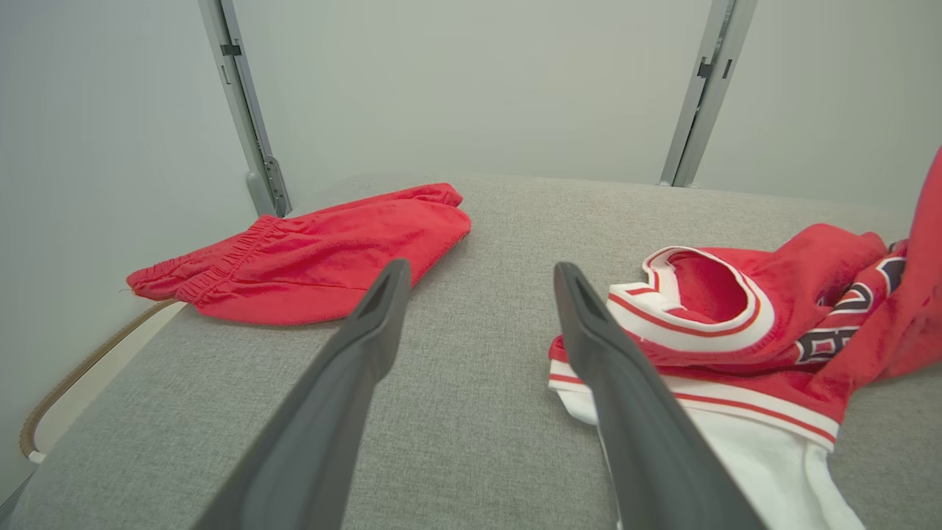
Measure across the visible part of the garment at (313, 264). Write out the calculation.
True size ≈ 28.3 cm
Edges: (143, 296), (464, 236)
Size in pixels = √((464 - 143)² + (296 - 236)²) = 327 px
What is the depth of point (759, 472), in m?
0.177
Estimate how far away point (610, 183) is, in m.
0.477
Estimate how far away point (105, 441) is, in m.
0.199
